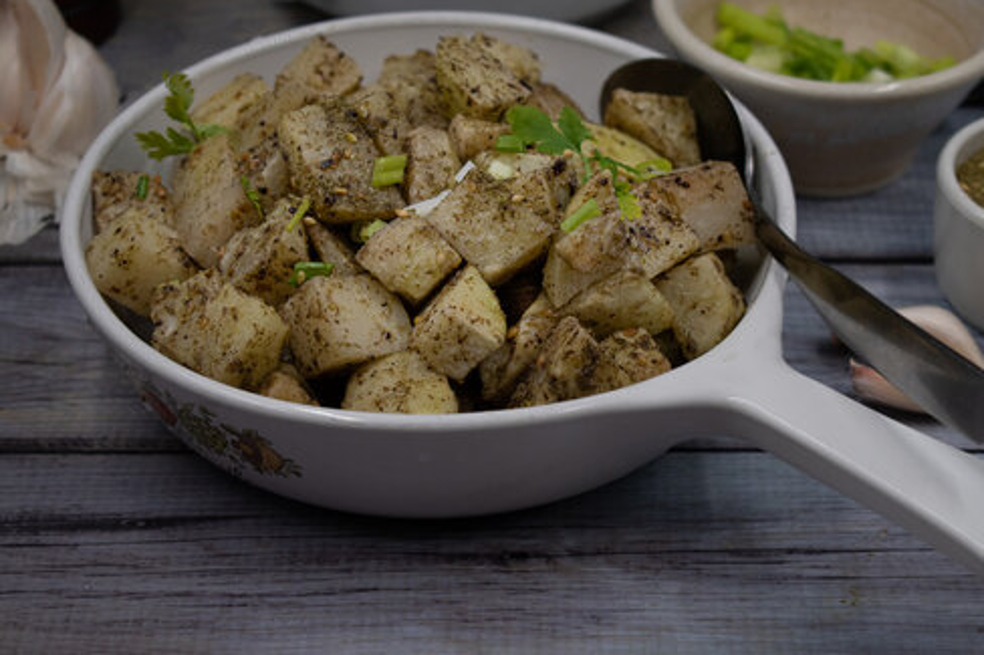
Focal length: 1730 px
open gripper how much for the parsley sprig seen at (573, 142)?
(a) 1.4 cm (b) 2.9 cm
(b)
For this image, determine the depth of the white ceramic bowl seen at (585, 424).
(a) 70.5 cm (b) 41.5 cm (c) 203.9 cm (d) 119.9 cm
(b)
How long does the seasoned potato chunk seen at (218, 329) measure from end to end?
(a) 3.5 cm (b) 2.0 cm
(a)
